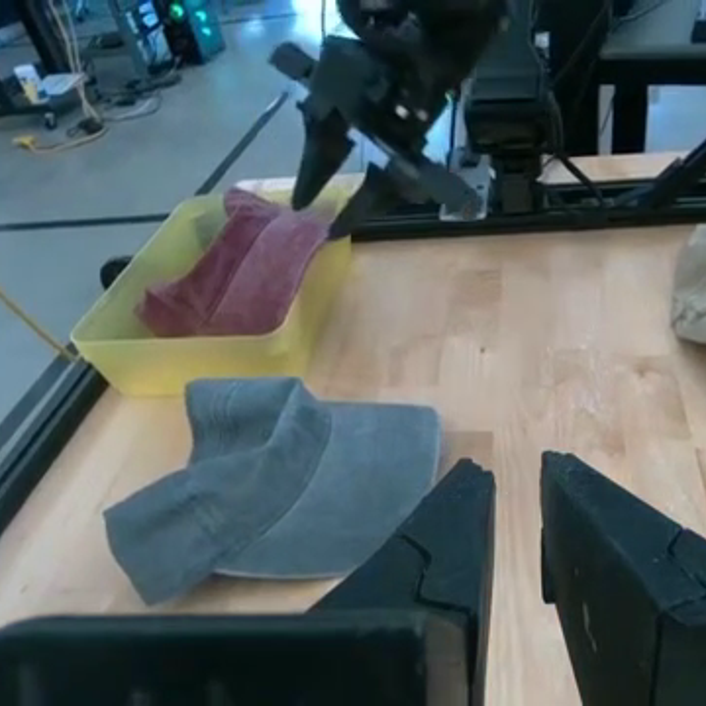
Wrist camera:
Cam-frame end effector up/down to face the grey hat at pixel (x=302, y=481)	down
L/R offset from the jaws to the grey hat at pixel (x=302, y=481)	103 mm left
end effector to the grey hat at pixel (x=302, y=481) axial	249 mm
